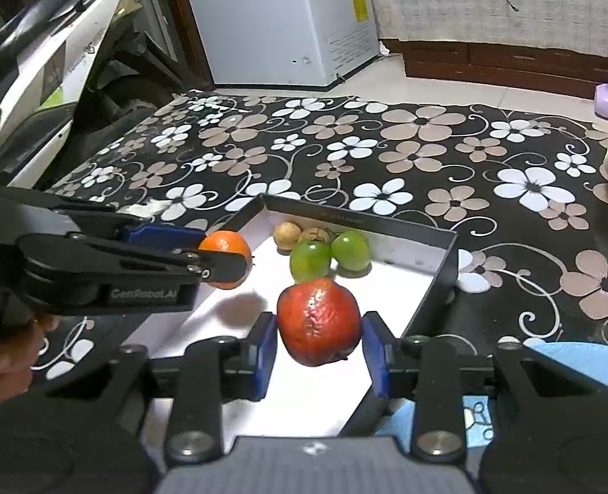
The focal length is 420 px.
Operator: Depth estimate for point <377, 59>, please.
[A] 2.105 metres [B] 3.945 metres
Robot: A
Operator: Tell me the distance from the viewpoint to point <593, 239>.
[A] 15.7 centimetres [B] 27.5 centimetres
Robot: B
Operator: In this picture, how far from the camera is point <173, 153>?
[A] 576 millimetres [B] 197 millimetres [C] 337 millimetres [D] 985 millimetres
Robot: A
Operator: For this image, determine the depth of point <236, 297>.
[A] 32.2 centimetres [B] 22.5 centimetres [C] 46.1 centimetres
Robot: A
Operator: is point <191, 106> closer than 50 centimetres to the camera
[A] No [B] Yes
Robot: A
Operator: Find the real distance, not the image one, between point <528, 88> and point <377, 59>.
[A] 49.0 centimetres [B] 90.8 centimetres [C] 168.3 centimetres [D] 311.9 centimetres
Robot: B
